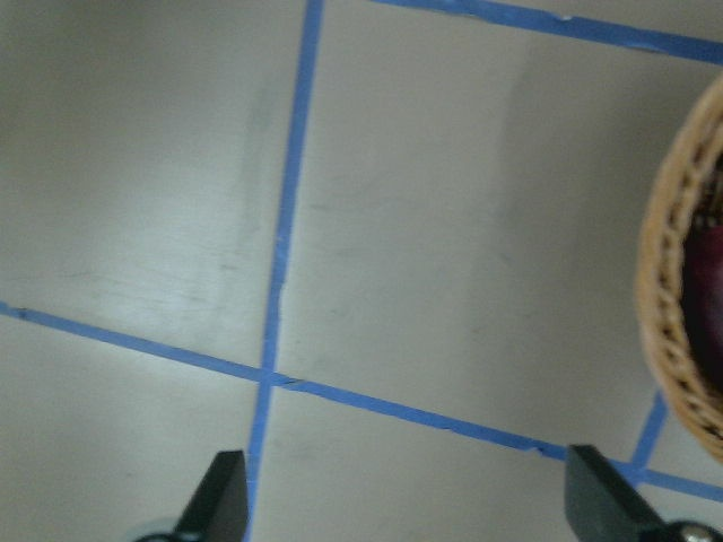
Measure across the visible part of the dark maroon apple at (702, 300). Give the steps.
True span ≈ 6.3 cm
Edges: (702, 232), (702, 373)
Apparent span = 373 - 232 = 141 px
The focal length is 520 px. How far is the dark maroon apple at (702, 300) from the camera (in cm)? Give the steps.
Distance from the camera = focal length · true span / apparent span = 520 · 6.3 / 141 = 23.2 cm
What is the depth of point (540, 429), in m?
0.32
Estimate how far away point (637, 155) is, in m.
0.27
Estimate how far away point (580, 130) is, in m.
0.28
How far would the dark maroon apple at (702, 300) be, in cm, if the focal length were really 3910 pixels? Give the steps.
Distance from the camera = focal length · true span / apparent span = 3910 · 6.3 / 141 = 174.7 cm
